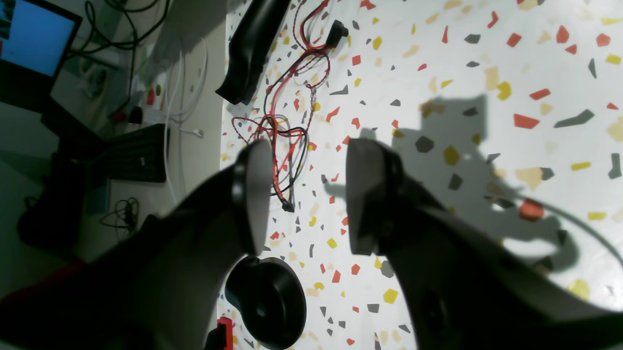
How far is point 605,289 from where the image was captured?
138 millimetres

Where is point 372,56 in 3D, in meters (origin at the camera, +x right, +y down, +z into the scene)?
(0.059, -0.115, 0.262)

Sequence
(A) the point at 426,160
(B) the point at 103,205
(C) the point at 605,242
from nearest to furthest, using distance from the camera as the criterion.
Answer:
(C) the point at 605,242 → (A) the point at 426,160 → (B) the point at 103,205

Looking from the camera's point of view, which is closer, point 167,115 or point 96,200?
point 167,115

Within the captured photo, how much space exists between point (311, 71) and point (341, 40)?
0.155 feet

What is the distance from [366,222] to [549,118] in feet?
0.516

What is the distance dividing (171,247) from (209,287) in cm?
2.3

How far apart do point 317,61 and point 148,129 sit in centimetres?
45.5

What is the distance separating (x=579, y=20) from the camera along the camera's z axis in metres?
0.158

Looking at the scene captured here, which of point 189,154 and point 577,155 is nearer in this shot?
point 577,155

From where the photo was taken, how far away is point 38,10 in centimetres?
53.2

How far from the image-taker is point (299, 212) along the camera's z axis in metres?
0.307

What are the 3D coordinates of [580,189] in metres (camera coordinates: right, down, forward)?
(0.155, 0.008, 0.150)

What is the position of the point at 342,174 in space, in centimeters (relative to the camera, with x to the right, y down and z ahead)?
(3.1, 0.0, 27.2)

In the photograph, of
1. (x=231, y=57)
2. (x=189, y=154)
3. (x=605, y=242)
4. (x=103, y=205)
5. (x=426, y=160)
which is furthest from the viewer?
(x=103, y=205)

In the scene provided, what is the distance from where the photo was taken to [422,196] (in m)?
0.083

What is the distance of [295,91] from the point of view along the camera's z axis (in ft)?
1.091

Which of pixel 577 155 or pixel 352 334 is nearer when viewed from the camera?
pixel 577 155

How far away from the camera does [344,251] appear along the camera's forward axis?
260mm

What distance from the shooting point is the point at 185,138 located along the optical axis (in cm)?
53.3

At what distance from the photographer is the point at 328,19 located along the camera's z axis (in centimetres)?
30.7

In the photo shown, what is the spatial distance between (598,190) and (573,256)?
40 mm

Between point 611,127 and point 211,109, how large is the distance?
48.0 centimetres
